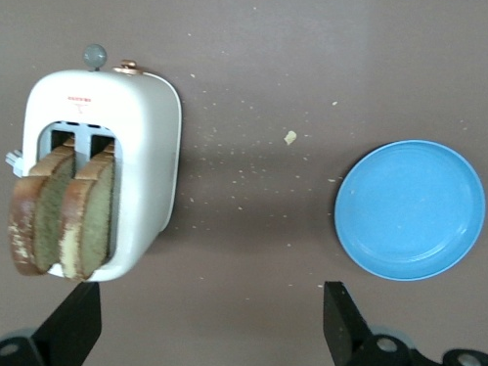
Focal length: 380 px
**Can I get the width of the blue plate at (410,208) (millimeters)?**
198 mm.

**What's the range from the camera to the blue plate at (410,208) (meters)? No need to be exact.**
0.52 m.

